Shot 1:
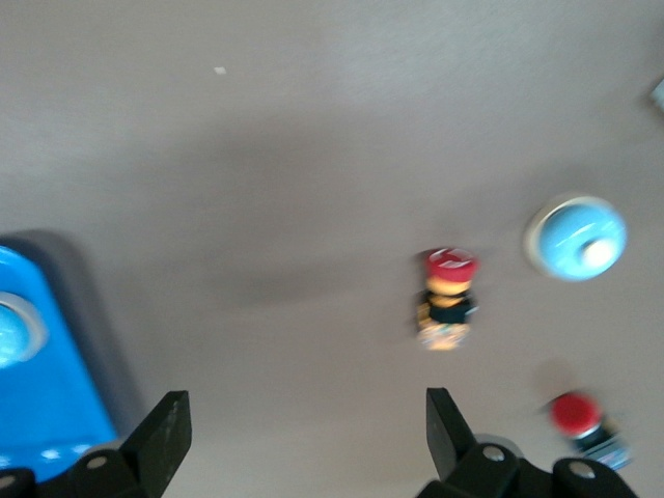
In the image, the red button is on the right.
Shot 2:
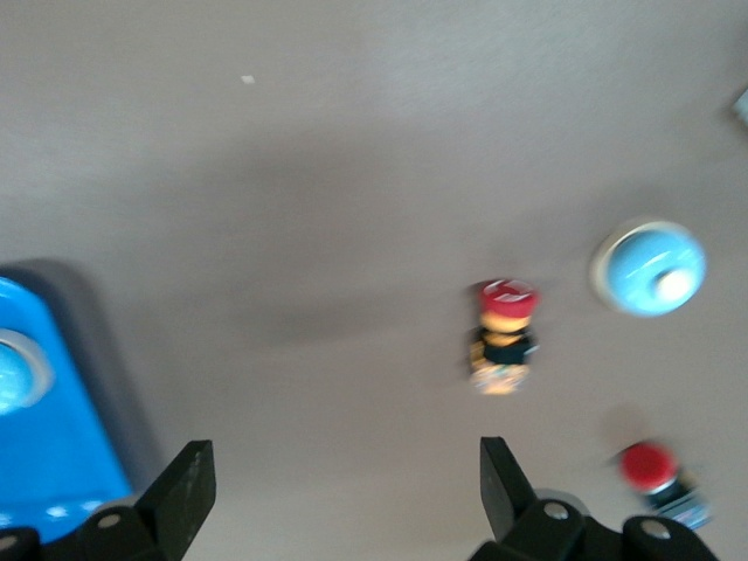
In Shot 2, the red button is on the right.
